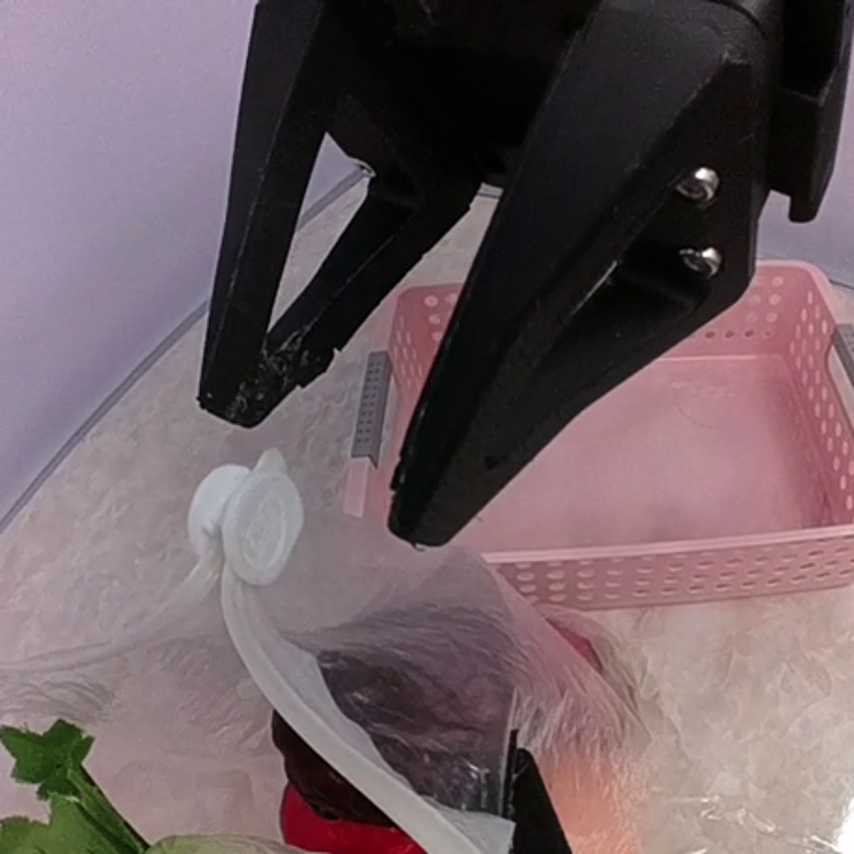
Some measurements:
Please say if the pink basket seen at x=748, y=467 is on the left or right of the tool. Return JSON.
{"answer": "right"}
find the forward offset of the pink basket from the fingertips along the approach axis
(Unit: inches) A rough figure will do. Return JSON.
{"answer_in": 12}
